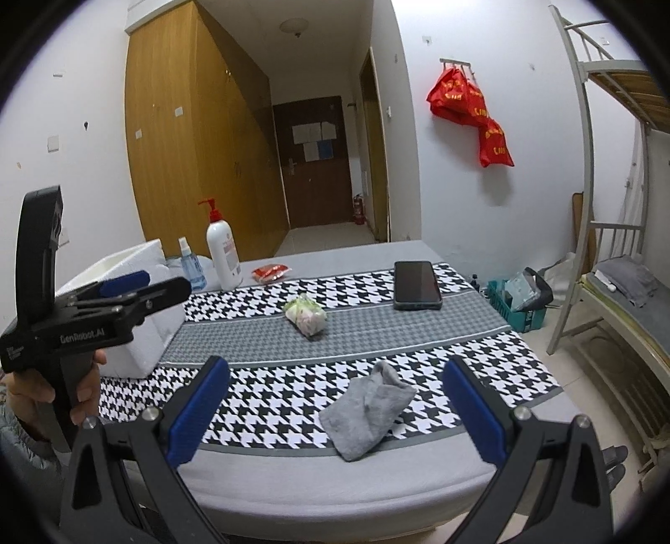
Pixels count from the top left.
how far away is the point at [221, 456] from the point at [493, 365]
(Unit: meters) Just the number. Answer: 0.31
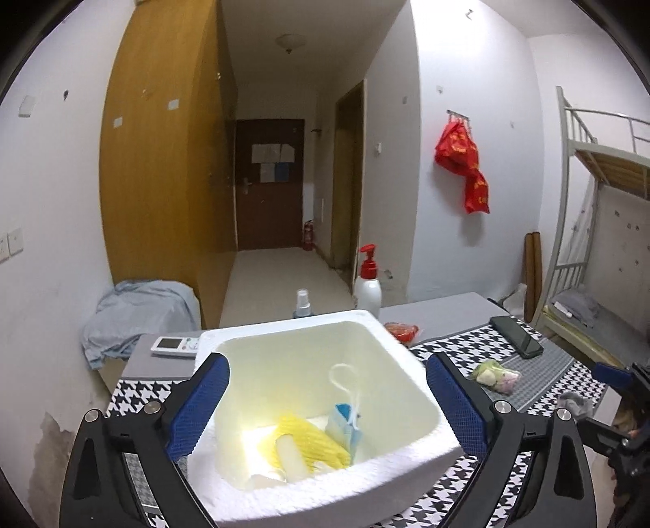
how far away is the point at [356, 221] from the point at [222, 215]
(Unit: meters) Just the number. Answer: 1.37
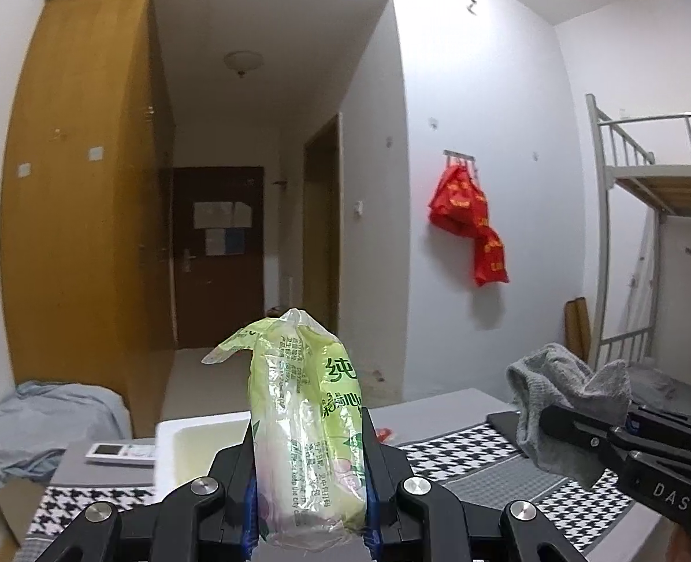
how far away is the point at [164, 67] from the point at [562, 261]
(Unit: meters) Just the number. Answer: 3.20
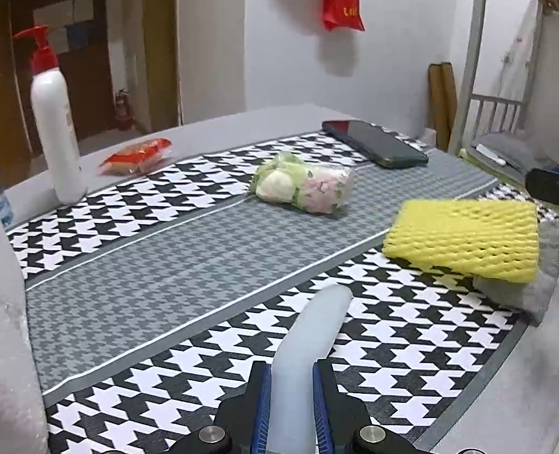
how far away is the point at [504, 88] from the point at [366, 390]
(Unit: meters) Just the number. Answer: 2.38
